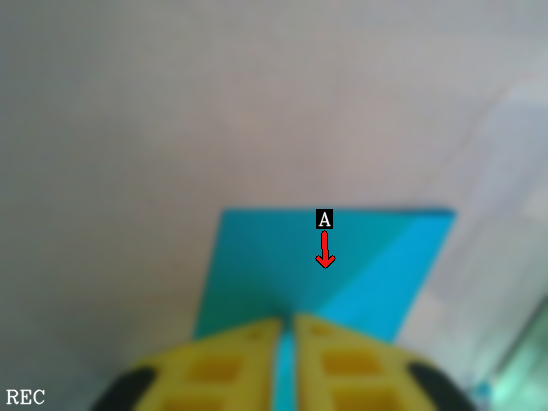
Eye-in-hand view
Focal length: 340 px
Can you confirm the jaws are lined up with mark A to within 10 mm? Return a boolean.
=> False
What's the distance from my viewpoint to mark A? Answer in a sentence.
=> By my estimate, mark A is 93 mm from the camera.
